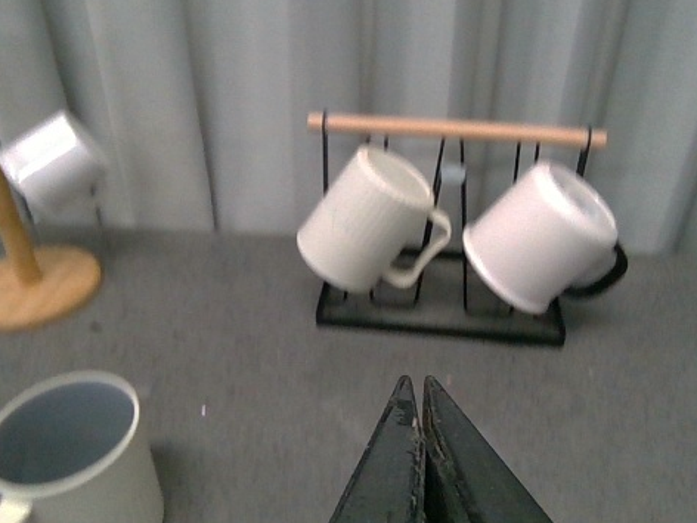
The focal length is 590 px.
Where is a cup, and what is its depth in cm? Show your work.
Location: (377, 204)
Opposite edges: (335, 286), (420, 172)
Size in pixels = √((420 - 335)² + (286 - 172)²) = 142 px
Physical size ≈ 11.7 cm
Depth = focal length × physical size / size in pixels = 590 × 11.7 / 142 = 48.6 cm
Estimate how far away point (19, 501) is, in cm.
29.0
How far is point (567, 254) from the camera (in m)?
0.437
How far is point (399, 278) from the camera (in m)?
0.513
